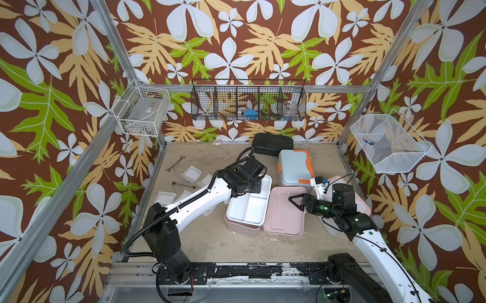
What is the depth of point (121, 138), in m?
0.846
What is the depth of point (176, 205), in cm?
46.7
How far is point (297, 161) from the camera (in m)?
0.940
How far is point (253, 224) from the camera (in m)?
0.708
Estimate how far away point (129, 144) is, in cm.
91.2
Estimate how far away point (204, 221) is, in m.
0.902
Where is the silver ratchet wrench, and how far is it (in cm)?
(174, 183), 103.1 cm
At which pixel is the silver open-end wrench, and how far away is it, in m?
(182, 157), 1.156 m
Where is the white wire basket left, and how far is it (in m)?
(141, 113), 0.866 m
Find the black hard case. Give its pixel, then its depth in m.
(271, 144), 1.121 m
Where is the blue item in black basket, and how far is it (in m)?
(251, 114), 0.964 m
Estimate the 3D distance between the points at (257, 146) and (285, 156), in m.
0.217
